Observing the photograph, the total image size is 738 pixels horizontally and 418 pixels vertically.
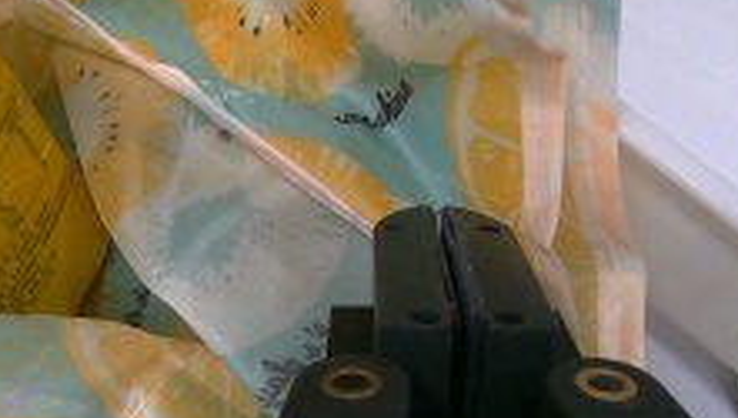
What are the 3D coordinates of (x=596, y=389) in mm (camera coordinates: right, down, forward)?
(23, 18, 71)

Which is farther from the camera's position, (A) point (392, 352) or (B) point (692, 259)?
(B) point (692, 259)

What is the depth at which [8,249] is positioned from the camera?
0.129m

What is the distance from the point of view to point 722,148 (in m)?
0.146

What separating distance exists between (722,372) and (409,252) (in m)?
0.101

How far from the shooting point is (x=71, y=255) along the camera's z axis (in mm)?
144

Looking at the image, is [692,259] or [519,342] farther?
[692,259]

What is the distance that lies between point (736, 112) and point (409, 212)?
0.081 meters

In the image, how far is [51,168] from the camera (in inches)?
5.41

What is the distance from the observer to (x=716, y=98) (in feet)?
0.500

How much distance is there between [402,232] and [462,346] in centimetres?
2.7

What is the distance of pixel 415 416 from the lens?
0.079 metres

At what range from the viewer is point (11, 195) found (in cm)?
12.7

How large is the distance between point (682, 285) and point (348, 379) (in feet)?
0.217

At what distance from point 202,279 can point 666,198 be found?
0.275 feet

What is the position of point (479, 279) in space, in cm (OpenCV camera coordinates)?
(1.3, 0.9, 8.8)

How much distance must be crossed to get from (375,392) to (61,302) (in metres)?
0.097

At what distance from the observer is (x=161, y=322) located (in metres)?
0.158

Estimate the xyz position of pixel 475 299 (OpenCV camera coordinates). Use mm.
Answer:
(12, 11, 85)

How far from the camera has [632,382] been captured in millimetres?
73
